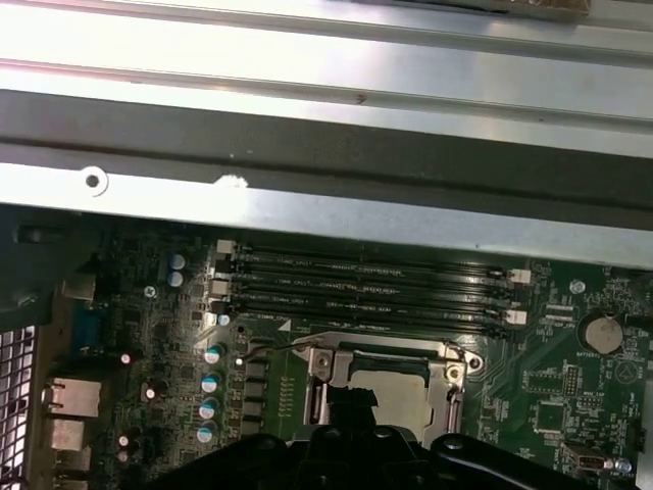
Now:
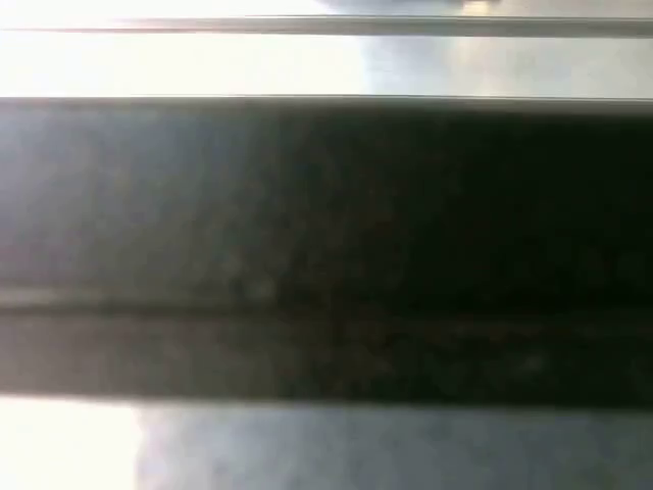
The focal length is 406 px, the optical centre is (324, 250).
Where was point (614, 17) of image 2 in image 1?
out of view
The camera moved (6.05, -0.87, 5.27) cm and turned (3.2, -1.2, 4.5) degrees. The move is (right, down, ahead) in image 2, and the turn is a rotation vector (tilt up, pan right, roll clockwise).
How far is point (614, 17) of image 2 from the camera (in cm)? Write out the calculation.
Same point in image 1: out of view, so can't triangulate
Depth ≈ 19.5 cm
